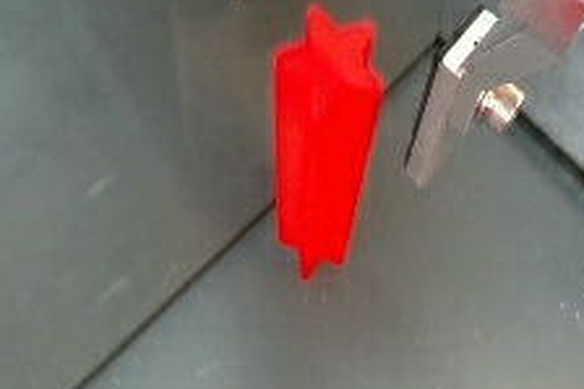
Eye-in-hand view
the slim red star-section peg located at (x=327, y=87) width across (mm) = 34
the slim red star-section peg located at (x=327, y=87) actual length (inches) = 3.8
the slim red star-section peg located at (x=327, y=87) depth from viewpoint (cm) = 12.4
